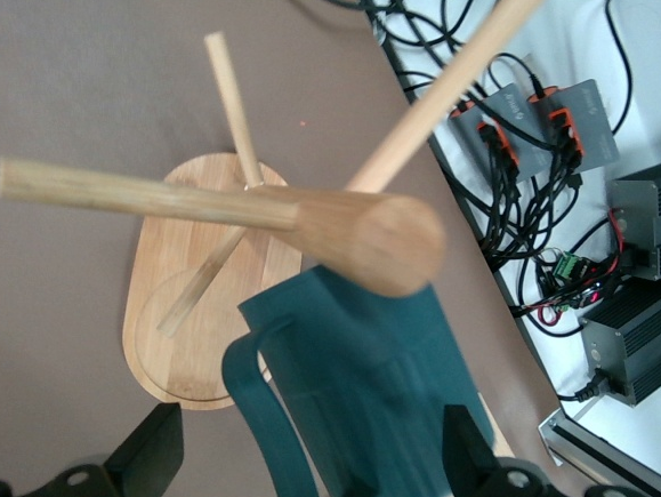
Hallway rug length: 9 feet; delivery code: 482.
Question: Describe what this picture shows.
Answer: A robot gripper's view looks down on a wooden stand with pegs and a teal mug, with cables and electronic boxes off to the right.

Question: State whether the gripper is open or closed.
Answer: The gripper is open, with its two fingers spread apart.

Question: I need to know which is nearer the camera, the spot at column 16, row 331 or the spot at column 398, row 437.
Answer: The spot at column 398, row 437

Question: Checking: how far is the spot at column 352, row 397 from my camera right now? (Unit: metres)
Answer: 0.155 metres

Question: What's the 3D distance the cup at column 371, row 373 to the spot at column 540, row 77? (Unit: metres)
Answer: 0.444 metres

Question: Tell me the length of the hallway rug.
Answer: 9 feet

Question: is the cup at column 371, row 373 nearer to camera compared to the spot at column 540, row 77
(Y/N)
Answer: Y

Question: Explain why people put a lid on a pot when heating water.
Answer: A lid traps heat, so the water boils sooner.

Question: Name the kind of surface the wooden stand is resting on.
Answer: A plain brownish-grey surface

